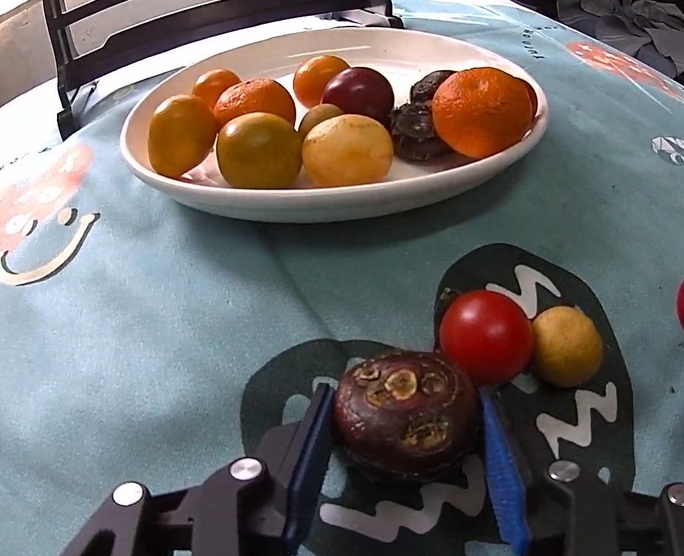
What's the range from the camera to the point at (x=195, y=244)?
17.9 cm
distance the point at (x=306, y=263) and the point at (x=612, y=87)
32.2 cm
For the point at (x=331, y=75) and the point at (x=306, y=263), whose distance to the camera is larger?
the point at (x=331, y=75)
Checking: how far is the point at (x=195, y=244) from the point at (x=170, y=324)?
4.4 cm
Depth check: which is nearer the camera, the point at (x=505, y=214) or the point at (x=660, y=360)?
the point at (x=660, y=360)
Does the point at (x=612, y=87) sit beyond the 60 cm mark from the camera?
no
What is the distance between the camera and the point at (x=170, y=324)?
14.9 cm
